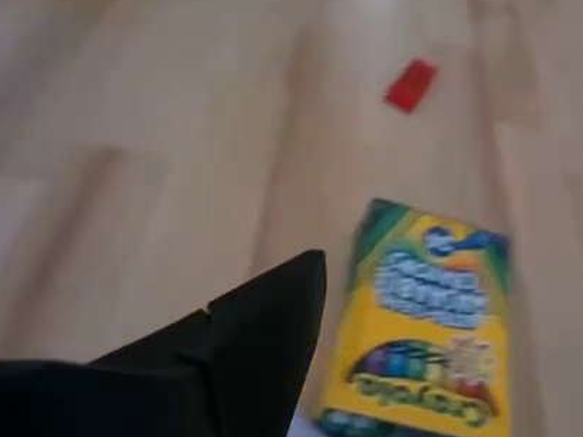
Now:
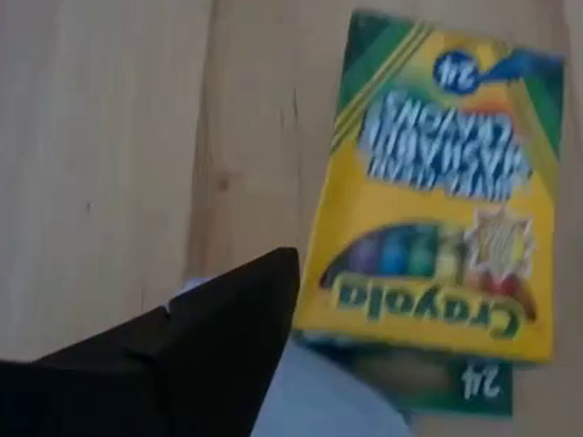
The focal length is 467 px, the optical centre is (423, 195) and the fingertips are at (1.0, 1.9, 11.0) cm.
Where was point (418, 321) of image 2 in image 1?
[415, 410]
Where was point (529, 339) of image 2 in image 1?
[494, 429]
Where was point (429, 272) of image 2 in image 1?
[421, 377]
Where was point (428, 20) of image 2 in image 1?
[420, 207]
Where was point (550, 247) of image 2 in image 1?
[505, 365]
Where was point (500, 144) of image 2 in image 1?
[469, 291]
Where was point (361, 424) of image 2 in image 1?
out of view
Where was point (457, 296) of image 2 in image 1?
[442, 394]
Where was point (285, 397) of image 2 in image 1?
out of view
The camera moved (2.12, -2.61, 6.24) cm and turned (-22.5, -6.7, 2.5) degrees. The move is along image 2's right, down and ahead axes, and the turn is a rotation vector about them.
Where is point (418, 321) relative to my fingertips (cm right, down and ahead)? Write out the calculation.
Same point in image 1: (415, 410)
Lens distortion: small
Without the rotation = (415, 410) rotated by (22.5, 6.7, -2.5) degrees = (473, 213)
Disparity in y = 213 - 321 = -108 px
Pixels from centre = 213 - 195 = 18 px
Depth = (focal length * move down - pixels from centre * move ahead) / disparity = (467 * (-2.61) - 18 * 6.24) / (-108) = (-1218.87 - 112.32) / (-108) = -1331.19 / (-108) = 12.3 cm
Right of the camera = (x - centre x) * depth / focal length = (418 - 423) * 12.3 / 467 = -0.1 cm
Down from the camera = (y - centre y) * depth / focal length = (321 - 195) * 12.3 / 467 = 3.3 cm
From the fingertips = (right, down, depth) - fingertips = (-0.1, 3.3, 12.3) - (1.0, 1.9, 11.0) = (-1.1, 1.4, 1.3) cm
Between the fingers? maybe
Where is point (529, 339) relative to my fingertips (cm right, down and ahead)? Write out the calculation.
Same point in image 1: (494, 429)
Lens distortion: small
Without the rotation = (494, 429) rotated by (22.5, 6.7, -2.5) degrees = (547, 227)
Disparity in y = 227 - 339 = -112 px
Pixels from centre = 227 - 195 = 32 px
Depth = (focal length * move down - pixels from centre * move ahead) / disparity = (467 * (-2.61) - 32 * 6.24) / (-112) = (-1218.87 - 199.68) / (-112) = -1418.55 / (-112) = 12.7 cm
Right of the camera = (x - centre x) * depth / focal length = (529 - 423) * 12.7 / 467 = 2.9 cm
Down from the camera = (y - centre y) * depth / focal length = (339 - 195) * 12.7 / 467 = 3.9 cm
From the fingertips = (right, down, depth) - fingertips = (2.9, 3.9, 12.7) - (1.0, 1.9, 11.0) = (1.9, 2.0, 1.7) cm
Between the fingers? no
